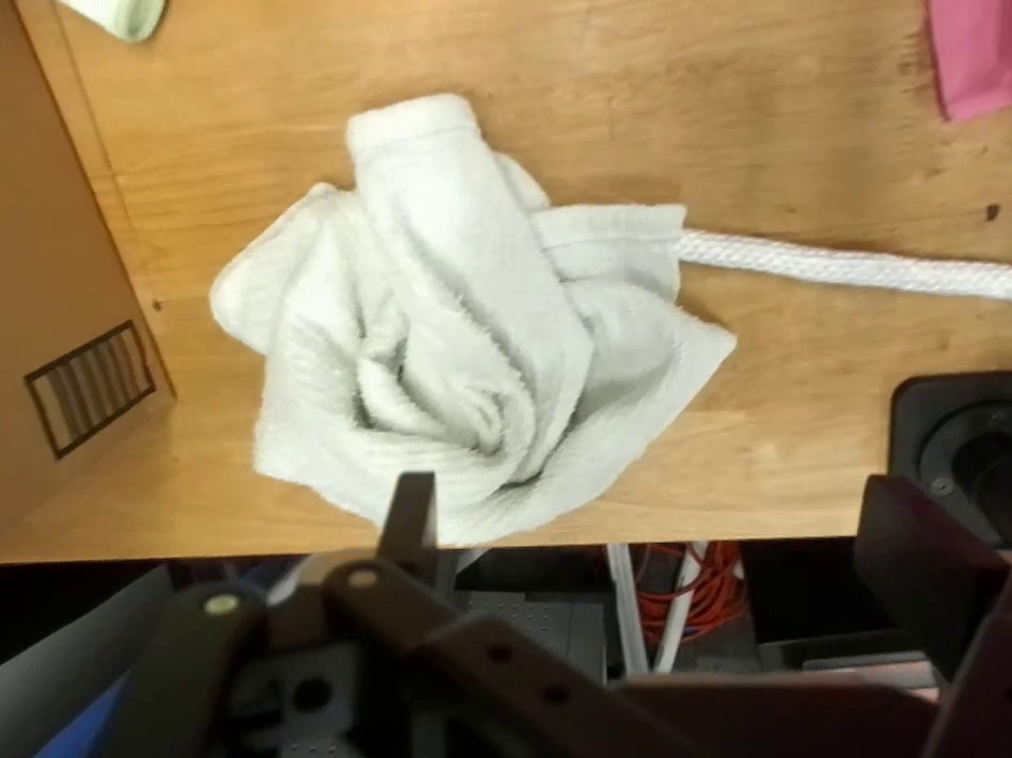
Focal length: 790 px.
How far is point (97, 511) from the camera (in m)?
0.465
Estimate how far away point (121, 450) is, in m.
0.447
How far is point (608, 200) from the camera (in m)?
0.339
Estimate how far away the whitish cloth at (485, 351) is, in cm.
34.8
